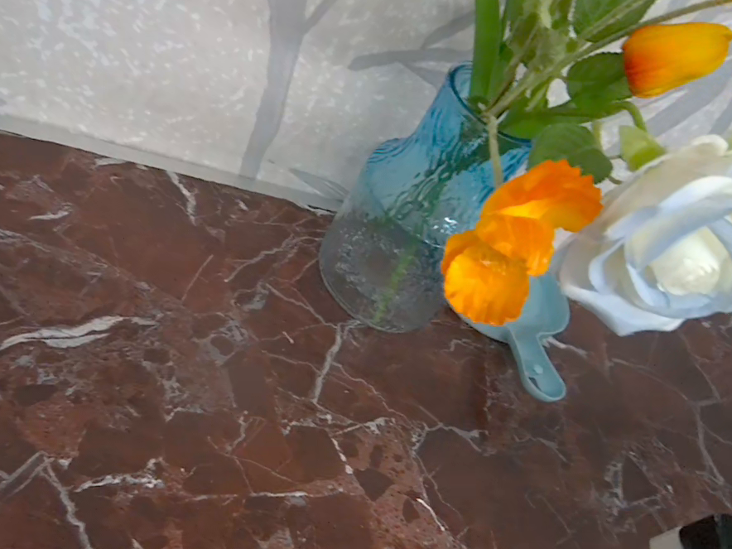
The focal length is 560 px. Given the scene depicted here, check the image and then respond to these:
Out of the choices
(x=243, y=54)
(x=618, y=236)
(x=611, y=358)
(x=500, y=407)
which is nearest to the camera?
(x=618, y=236)

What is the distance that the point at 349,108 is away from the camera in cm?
55.1

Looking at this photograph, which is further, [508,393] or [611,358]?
[611,358]

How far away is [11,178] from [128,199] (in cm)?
9.9

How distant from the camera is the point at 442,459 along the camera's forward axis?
18.38 inches

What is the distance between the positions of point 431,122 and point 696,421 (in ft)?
1.43

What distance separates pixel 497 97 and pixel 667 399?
0.40 m

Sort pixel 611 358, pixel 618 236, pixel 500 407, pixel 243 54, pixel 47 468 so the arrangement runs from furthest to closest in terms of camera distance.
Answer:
pixel 611 358
pixel 500 407
pixel 243 54
pixel 47 468
pixel 618 236

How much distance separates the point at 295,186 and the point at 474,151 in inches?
9.63

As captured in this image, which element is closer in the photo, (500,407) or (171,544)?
(171,544)

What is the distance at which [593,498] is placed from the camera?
0.52 m

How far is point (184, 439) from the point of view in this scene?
1.224 feet

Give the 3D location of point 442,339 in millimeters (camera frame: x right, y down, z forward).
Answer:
(67, 59, 546)

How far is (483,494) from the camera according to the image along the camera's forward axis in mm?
463

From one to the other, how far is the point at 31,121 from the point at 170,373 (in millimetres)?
285

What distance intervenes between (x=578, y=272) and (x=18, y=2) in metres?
0.46

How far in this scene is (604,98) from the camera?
360 millimetres

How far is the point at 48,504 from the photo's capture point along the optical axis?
1.014ft

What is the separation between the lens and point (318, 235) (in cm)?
55.6

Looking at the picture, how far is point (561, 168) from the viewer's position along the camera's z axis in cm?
23.2

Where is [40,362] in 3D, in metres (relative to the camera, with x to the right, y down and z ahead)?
(-0.230, 0.058, 0.356)

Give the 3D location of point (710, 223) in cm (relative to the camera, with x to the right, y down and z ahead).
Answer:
(11.4, -1.5, 21.7)

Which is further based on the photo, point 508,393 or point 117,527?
point 508,393
